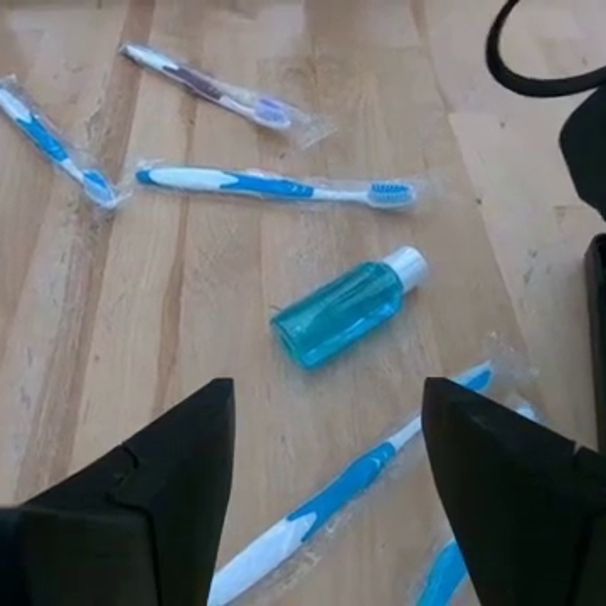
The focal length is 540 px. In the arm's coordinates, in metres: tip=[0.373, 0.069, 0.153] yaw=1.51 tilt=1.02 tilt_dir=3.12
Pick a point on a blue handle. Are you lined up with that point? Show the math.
Blue handle: pixel (359, 477)
Where the gripper would land, going straight down: (322, 568)
Gap right in the image ~ 0.019 m
Gap up in the image ~ 0.037 m
Image right, in the arm's axes = (cos(yaw), sin(yaw)) = (cos(1.51), sin(1.51)) = (0.061, 0.998)
Image up, in the arm's axes = (-sin(yaw), cos(yaw)) = (-0.998, 0.061)
Move = gap right * image right + gap up * image up = 0.019 * (0.061, 0.998) + 0.037 * (-0.998, 0.061) = (-0.036, 0.021) m
Goal = tip + move = (0.373, 0.069) + (-0.036, 0.021) = (0.337, 0.090) m
Length of the move = sqrt((-0.036)**2 + 0.021**2) = 0.042 m
Lined up (within 0.02 m)? 0.042 >= 0.02, so no
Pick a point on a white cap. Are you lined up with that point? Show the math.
White cap: pixel (406, 261)
Where the gripper would land, going straight down: (322, 568)
Gap right in the image ~ 0.053 m
Gap up in the image ~ 0.148 m
Image right, in the arm's axes = (cos(yaw), sin(yaw)) = (cos(1.51), sin(1.51)) = (0.061, 0.998)
Image up, in the arm's axes = (-sin(yaw), cos(yaw)) = (-0.998, 0.061)
Move = gap right * image right + gap up * image up = 0.053 * (0.061, 0.998) + 0.148 * (-0.998, 0.061) = (-0.144, 0.062) m
Goal = tip + move = (0.373, 0.069) + (-0.144, 0.062) = (0.229, 0.131) m
Length of the move = sqrt((-0.144)**2 + 0.062**2) = 0.157 m
Lined up (within 0.02 m)? 0.157 >= 0.02, so no
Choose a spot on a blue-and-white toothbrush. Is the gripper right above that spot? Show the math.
Blue-and-white toothbrush: pixel (7, 95)
Where the gripper would land, going straight down: (322, 568)
Gap right in the image ~ -0.224 m
Gap up in the image ~ 0.326 m
Image right, in the arm's axes = (cos(yaw), sin(yaw)) = (cos(1.51), sin(1.51)) = (0.061, 0.998)
Image up, in the arm's axes = (-sin(yaw), cos(yaw)) = (-0.998, 0.061)
Move = gap right * image right + gap up * image up = -0.224 * (0.061, 0.998) + 0.326 * (-0.998, 0.061) = (-0.339, -0.204) m
Goal = tip + move = (0.373, 0.069) + (-0.339, -0.204) = (0.034, -0.135) m
Length of the move = sqrt((-0.339)**2 + (-0.204)**2) = 0.396 m
Lined up (within 0.02 m)? 0.396 >= 0.02, so no
